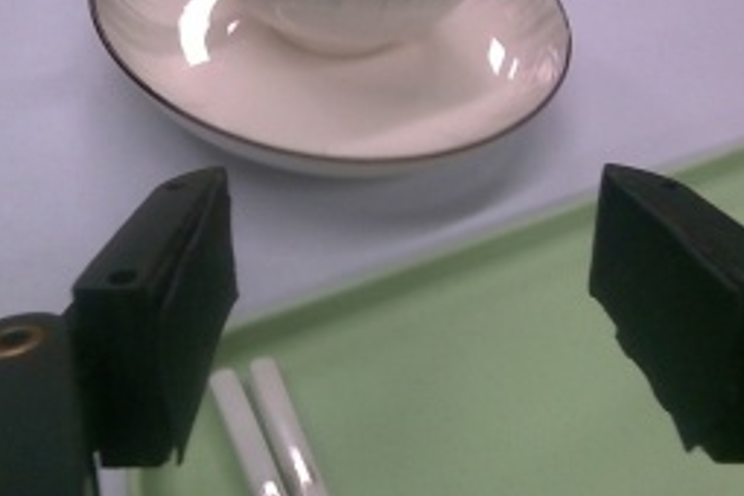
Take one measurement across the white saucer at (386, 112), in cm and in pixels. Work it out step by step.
Real span ≈ 16.2 cm
Edges: (92, 13), (562, 81)
Span in pixels = √((562 - 92)² + (81 - 13)²) = 475 px
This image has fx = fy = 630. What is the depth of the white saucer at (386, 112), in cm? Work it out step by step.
Depth = focal length × real span / span in pixels = 630 × 16.2 / 475 = 21.5 cm
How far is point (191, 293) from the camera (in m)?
0.08
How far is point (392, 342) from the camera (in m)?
0.17
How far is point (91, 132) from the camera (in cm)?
21.5
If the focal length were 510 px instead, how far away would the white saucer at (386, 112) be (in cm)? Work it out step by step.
Depth = focal length × real span / span in pixels = 510 × 16.2 / 475 = 17.4 cm
